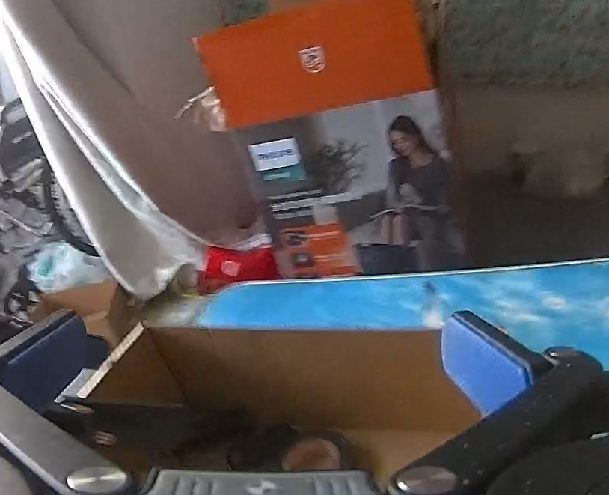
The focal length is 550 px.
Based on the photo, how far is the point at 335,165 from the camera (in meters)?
1.20

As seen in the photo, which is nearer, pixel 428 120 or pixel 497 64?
pixel 428 120

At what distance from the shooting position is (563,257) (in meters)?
1.34

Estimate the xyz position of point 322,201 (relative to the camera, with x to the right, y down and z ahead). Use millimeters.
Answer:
(40, -103, 1263)

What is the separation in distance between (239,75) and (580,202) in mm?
1052

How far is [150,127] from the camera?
1477 millimetres

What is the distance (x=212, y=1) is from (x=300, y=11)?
884 millimetres

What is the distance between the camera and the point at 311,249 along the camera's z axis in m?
1.34

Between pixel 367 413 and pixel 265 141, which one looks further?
pixel 265 141

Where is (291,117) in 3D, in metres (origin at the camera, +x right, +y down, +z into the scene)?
(-0.026, -0.272, 1.153)

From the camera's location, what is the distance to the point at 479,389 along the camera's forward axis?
0.11 m

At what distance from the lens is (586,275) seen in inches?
22.14

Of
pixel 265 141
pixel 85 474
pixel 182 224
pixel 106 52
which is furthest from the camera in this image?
pixel 182 224

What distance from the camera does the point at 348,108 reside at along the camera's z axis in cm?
111.6

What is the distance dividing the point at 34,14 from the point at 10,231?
2.984 feet

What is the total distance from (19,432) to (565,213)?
5.356ft

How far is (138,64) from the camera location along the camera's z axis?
1.44 m

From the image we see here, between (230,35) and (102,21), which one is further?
(102,21)

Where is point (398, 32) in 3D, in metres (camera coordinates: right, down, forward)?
(0.182, -0.400, 0.994)

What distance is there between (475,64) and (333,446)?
57.08 inches

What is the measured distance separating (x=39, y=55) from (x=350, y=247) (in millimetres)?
907

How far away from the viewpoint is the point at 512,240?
147.0 centimetres

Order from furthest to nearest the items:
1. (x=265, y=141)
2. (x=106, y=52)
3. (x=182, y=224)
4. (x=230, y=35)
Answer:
1. (x=182, y=224)
2. (x=106, y=52)
3. (x=265, y=141)
4. (x=230, y=35)
